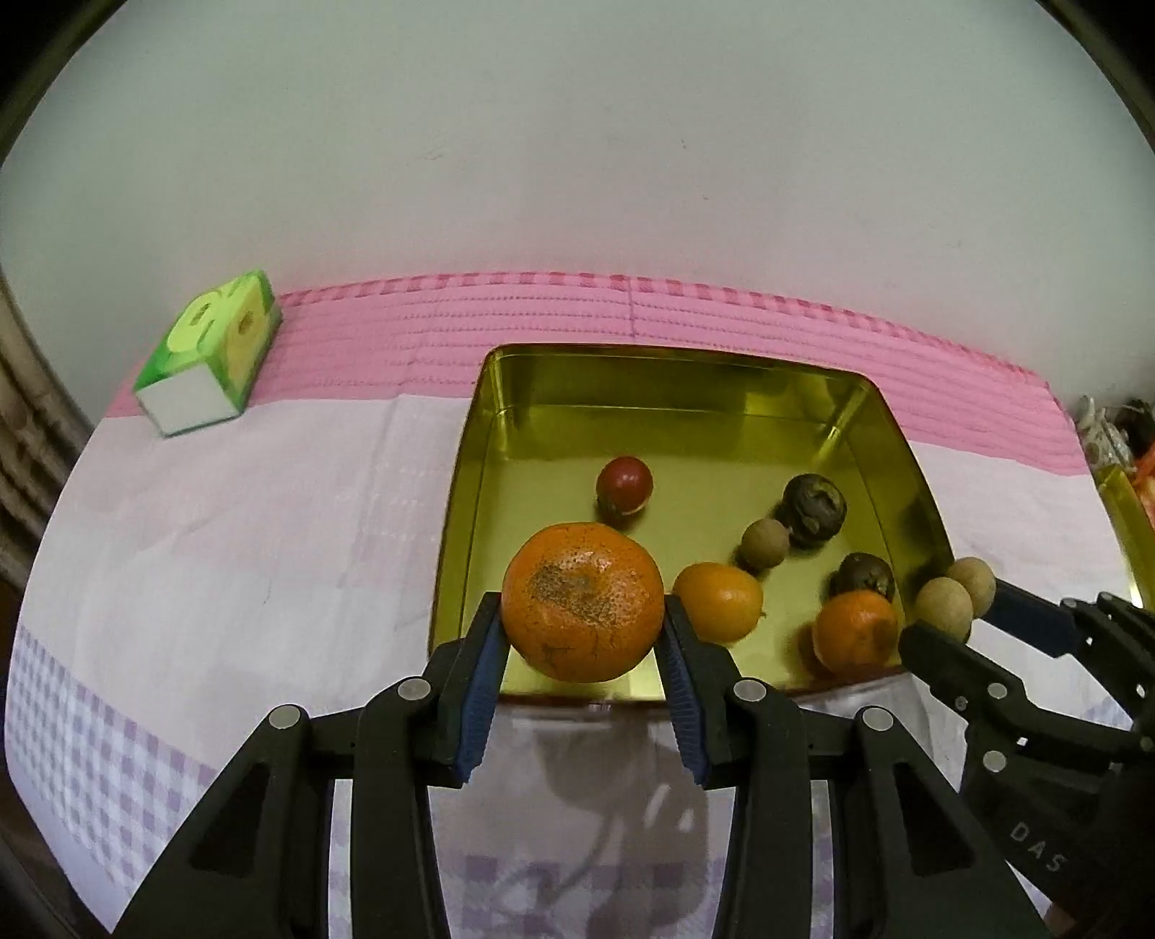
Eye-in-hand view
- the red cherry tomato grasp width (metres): 0.026
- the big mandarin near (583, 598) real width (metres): 0.039
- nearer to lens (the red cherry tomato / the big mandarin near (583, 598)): big mandarin
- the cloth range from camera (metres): 0.190
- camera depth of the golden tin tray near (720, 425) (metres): 0.261
